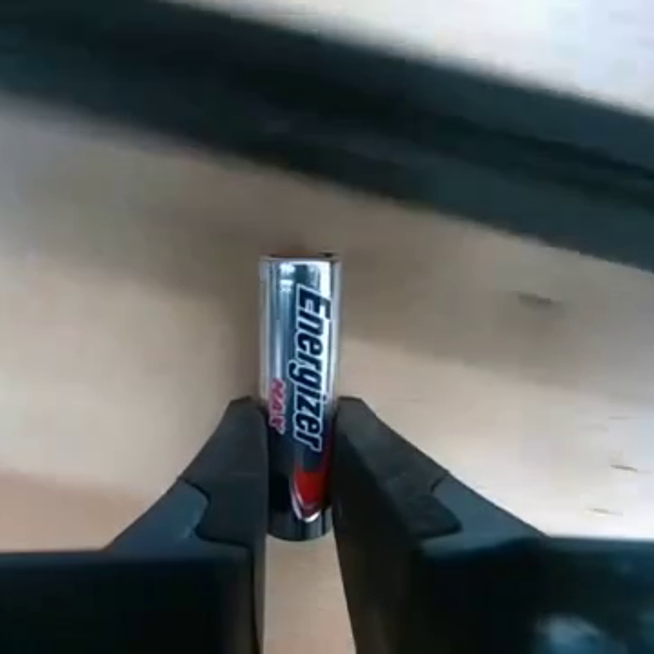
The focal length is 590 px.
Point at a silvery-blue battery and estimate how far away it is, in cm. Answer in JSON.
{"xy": [300, 278], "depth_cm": 8.2}
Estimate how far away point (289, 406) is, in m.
0.087
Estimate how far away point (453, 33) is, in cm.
7.8
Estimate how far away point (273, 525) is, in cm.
9.1
